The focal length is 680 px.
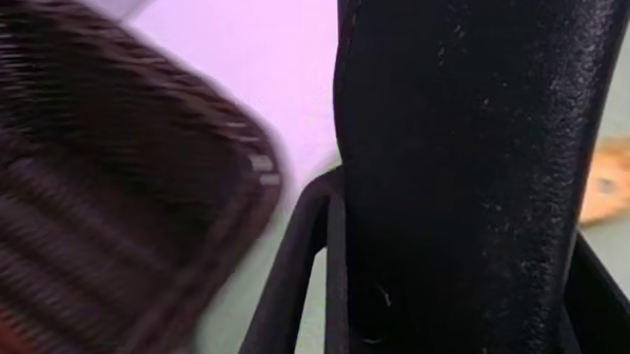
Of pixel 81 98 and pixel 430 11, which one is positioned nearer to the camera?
pixel 430 11

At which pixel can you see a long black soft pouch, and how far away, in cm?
[486,98], 7.9 cm

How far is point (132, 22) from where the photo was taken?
0.43 metres

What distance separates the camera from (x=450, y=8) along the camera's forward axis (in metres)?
0.08

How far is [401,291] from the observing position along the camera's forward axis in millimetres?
89

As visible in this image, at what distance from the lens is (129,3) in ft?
1.40

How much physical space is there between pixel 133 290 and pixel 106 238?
0.106ft

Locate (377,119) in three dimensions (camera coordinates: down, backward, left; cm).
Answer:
(-0.7, -9.0, -0.8)

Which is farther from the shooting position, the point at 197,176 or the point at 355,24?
the point at 197,176

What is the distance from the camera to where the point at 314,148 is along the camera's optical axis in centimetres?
37.6

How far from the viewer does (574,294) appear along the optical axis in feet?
0.30

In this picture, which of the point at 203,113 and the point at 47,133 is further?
the point at 47,133

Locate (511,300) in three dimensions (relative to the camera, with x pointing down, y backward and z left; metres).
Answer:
(0.015, -0.079, -0.024)

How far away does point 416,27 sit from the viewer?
0.09 m

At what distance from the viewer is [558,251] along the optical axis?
0.256ft

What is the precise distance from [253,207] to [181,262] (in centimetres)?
10.7

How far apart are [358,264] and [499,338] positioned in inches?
0.91
